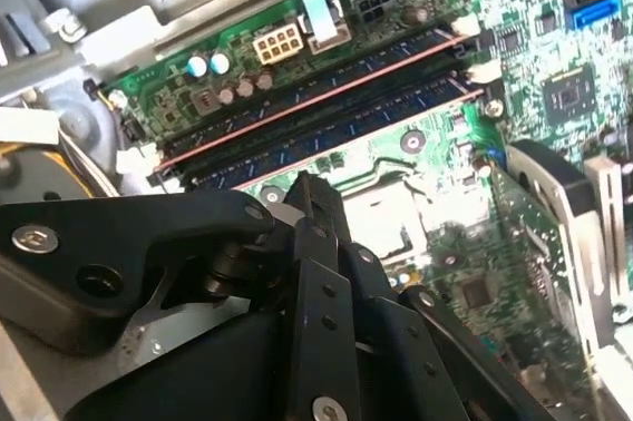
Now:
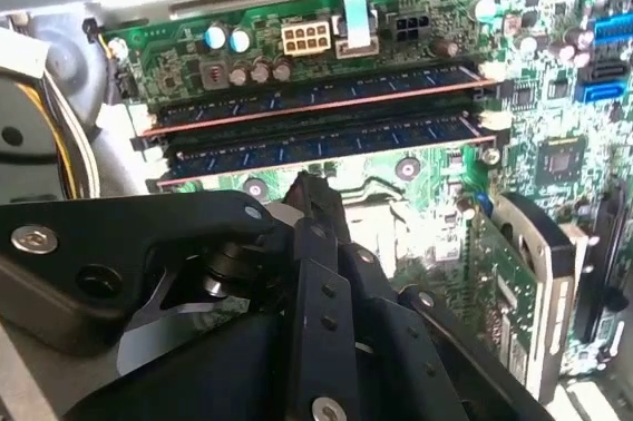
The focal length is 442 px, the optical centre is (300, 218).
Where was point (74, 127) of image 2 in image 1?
[99, 178]
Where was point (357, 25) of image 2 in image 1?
[319, 19]
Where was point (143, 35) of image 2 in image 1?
[136, 81]
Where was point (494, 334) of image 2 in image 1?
[539, 286]
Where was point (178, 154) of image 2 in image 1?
[193, 180]
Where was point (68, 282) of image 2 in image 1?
on the gripper
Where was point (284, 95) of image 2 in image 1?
[273, 102]
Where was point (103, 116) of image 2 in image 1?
[120, 162]
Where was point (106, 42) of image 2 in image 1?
[106, 97]
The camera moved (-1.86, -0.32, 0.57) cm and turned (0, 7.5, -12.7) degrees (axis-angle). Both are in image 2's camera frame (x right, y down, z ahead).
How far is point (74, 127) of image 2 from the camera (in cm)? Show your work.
Match in image 1: (99, 178)
Lens distortion: small
With the camera's turn undone = (99, 178) rotated by (0, -7.5, 12.7) degrees = (40, 122)
Parallax in x = 40 − 74 = -34 px
Pixels from centre = 40 − 300 = -260 px
Depth = (focal length × move right − pixels from centre × move ahead) ÷ parallax = (442 × (-1.86) − (-260) × 0.57) ÷ (-34) = (-822.12 − (-148.2)) ÷ (-34) = -673.92 ÷ (-34) = 19.8 cm
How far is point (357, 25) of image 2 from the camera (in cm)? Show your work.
Match in image 1: (319, 19)
Lens distortion: small
With the camera's turn undone = (319, 19) rotated by (0, -7.5, 12.7) degrees = (305, 22)
Parallax in x = 305 − 357 = -52 px
Pixels from centre = 305 − 300 = 5 px
Depth = (focal length × move right − pixels from centre × move ahead) ÷ parallax = (442 × (-1.86) − 5 × 0.57) ÷ (-52) = (-822.12 − 2.85) ÷ (-52) = -824.97 ÷ (-52) = 15.9 cm
